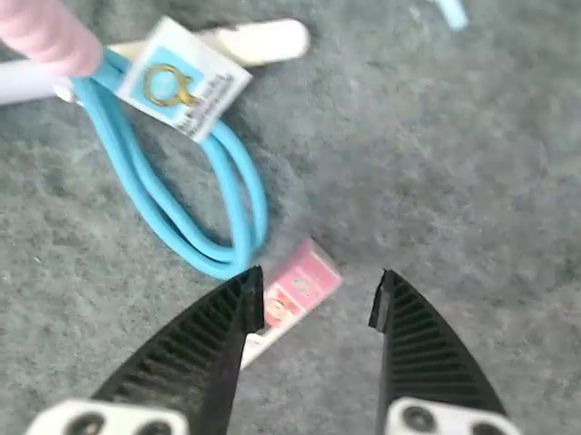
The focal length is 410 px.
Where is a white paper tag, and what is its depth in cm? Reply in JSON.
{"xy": [180, 82], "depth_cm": 12.4}
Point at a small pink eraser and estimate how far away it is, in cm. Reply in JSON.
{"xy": [307, 276], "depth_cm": 14.2}
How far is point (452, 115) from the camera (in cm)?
14.4
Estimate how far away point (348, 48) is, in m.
0.137
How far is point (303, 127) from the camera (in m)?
0.144
